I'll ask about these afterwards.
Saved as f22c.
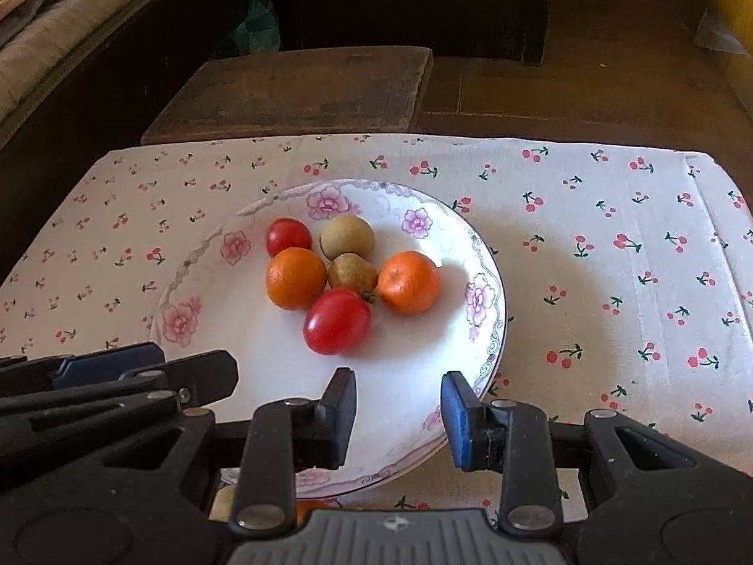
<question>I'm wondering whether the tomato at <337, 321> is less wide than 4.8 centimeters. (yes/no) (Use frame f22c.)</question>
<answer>Yes.</answer>
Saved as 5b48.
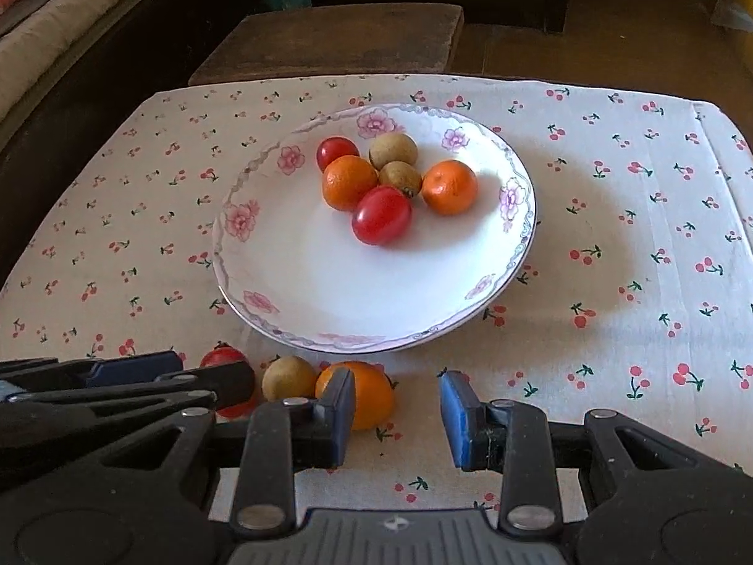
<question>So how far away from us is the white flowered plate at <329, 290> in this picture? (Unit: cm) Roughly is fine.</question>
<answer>Looks like 26 centimeters.</answer>
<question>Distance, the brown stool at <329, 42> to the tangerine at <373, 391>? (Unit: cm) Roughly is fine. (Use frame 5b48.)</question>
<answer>Approximately 38 centimeters.</answer>
